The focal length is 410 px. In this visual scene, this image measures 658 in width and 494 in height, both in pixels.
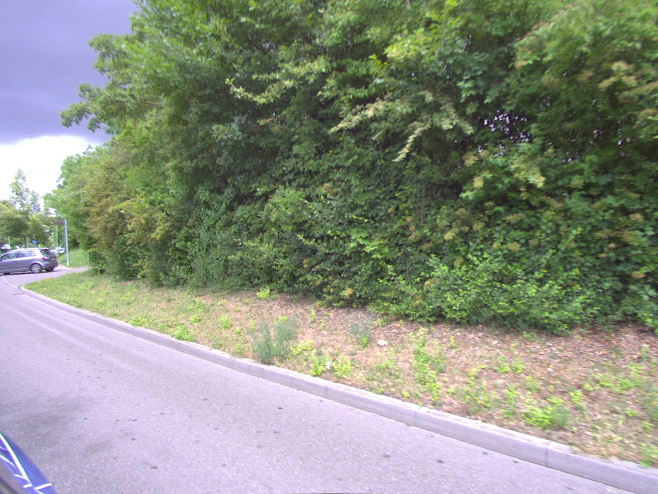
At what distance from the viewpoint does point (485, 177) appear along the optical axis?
4897mm

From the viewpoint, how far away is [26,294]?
1442cm

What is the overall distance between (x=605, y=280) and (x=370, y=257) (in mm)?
3005

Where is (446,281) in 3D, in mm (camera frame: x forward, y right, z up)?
(5426, 1561, -448)

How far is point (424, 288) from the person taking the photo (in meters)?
5.58

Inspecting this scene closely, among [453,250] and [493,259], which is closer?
[493,259]

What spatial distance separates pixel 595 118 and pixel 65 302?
12.0 m

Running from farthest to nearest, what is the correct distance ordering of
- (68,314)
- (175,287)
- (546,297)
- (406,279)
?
(175,287) → (68,314) → (406,279) → (546,297)

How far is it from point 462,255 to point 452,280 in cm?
33

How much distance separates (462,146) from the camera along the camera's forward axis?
534 cm

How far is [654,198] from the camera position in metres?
4.00

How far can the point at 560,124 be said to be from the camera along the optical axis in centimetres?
430

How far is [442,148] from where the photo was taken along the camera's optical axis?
5.38 meters

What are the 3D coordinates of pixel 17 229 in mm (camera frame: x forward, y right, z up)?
(34844, -26068, 1429)

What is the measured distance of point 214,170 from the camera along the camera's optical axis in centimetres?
1021

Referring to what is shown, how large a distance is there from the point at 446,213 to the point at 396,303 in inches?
61.6

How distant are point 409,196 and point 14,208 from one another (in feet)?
127

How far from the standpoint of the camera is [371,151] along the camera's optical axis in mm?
5897

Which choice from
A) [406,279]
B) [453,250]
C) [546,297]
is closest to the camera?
[546,297]

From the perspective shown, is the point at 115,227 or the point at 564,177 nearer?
the point at 564,177

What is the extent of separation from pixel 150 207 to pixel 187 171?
1.75 m

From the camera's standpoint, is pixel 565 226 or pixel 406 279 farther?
pixel 406 279

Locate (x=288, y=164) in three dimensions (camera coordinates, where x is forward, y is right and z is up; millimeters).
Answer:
(8057, -794, 1579)
